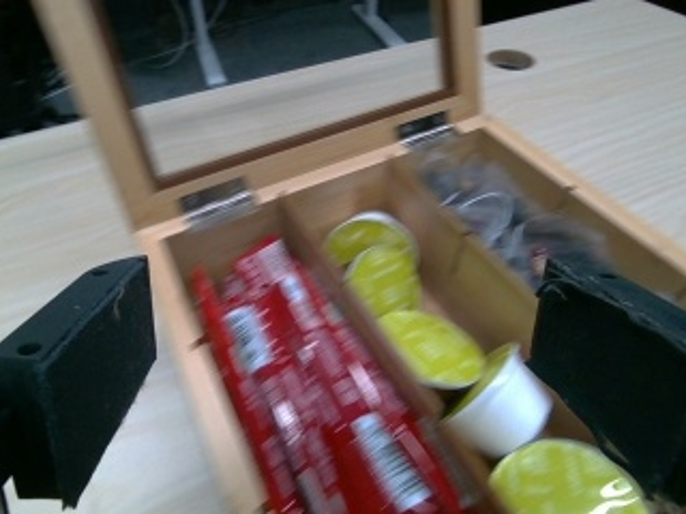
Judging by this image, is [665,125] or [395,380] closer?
[395,380]

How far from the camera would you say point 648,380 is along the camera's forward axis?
0.07m

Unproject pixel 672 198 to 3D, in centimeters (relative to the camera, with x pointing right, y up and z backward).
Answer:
(24.6, 4.4, -37.0)

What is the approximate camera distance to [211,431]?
165 millimetres

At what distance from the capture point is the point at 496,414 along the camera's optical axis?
199 mm

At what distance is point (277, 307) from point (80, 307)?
13.2cm

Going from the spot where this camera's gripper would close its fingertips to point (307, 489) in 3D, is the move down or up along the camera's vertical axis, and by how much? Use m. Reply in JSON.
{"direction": "down", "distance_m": 0.071}

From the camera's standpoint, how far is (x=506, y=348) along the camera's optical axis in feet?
0.73

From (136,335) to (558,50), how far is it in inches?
23.16

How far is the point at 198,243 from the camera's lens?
0.790ft

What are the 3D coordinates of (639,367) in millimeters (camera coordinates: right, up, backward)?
(45, -17, -74)

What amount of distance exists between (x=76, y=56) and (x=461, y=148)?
21.8 cm

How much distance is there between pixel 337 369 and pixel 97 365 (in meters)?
0.12

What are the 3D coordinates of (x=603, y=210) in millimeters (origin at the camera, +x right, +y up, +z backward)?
(131, 23, -247)

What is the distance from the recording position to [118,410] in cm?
7.9

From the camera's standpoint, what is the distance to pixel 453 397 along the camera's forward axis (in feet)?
0.70

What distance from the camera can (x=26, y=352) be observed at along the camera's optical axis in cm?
6.1

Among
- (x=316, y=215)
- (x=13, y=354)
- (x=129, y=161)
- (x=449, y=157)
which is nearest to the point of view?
(x=13, y=354)

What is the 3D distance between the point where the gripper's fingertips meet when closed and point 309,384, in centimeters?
8.0

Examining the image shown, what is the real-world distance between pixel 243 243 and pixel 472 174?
147mm

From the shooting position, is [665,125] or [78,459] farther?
[665,125]

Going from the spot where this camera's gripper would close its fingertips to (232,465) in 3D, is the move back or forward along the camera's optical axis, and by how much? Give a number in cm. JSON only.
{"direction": "forward", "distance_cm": 4.3}

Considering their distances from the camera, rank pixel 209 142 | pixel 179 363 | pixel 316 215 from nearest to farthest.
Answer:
1. pixel 179 363
2. pixel 316 215
3. pixel 209 142

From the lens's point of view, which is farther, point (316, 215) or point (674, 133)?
point (674, 133)

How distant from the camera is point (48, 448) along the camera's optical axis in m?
0.06

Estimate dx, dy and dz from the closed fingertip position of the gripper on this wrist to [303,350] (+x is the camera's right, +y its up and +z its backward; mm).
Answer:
(-16, -30, -75)
